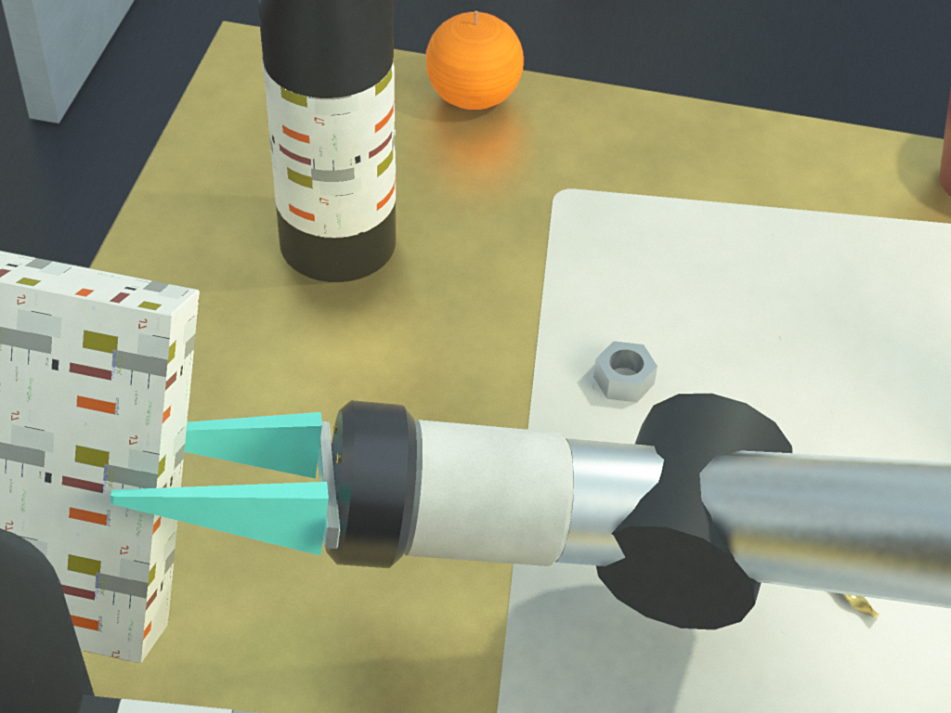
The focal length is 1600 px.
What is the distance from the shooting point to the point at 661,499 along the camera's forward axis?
0.75 metres

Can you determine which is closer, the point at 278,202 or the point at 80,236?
the point at 278,202

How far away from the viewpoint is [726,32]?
2.37 m

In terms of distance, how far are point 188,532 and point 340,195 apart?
0.22 meters

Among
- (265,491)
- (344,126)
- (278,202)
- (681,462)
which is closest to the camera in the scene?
(265,491)

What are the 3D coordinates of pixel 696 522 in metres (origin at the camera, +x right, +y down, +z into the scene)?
(0.103, 0.077, 0.742)

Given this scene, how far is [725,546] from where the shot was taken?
74.0 cm

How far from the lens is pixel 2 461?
0.73m

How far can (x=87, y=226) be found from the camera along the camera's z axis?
2062 millimetres

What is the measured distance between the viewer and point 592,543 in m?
0.76

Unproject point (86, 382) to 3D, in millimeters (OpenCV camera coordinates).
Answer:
(-172, 12, 708)

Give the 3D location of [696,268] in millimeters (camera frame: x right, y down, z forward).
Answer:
(142, -57, 1036)

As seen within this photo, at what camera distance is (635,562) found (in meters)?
0.77

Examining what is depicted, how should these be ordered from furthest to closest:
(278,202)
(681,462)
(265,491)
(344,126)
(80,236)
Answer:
(80,236) → (278,202) → (344,126) → (681,462) → (265,491)

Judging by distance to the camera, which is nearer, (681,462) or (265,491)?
(265,491)

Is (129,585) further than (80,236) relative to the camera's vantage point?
No

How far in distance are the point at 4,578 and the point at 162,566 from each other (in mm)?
199

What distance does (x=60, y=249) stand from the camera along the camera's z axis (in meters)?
2.03

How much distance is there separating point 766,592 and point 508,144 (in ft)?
1.28

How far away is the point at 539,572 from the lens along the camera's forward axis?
87.8 centimetres

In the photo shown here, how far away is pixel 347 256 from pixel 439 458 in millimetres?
289

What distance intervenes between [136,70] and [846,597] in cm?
165.2

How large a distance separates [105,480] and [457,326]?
32.5cm
